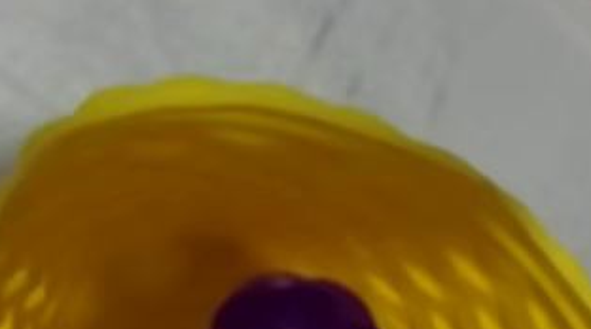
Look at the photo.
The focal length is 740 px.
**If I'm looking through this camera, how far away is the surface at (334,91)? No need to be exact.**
approx. 28 cm

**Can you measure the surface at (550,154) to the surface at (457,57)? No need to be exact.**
approx. 6 cm

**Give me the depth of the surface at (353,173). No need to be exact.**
approx. 18 cm

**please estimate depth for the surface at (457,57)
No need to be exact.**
approx. 30 cm

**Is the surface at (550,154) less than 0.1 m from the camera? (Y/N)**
N

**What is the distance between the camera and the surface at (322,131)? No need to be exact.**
approx. 16 cm

